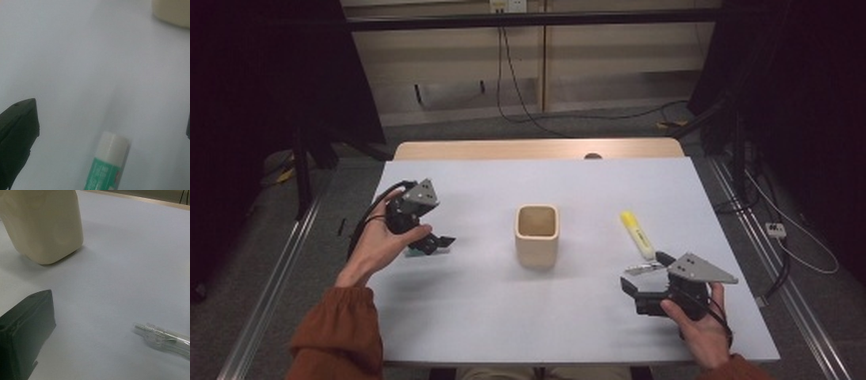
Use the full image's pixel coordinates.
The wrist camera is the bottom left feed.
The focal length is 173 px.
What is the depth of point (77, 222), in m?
0.228
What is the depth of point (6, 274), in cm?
22.0
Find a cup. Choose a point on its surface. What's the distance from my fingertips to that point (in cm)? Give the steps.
Where the fingertips would meet: at (130, 294), depth ≈ 11.2 cm
Cup: at (40, 222), depth ≈ 18.8 cm
Ahead = object depth - fingertip depth = 18.8 - 11.2 = 7.6 cm
Right of the fingertips ≈ -9.2 cm
Down from the fingertips ≈ -7.6 cm
Straight-line distance = √(ahead² + right² + down²) = √(7.6² + (-9.2)² + (-7.6)²) = 14.1 cm
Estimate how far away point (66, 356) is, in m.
0.138
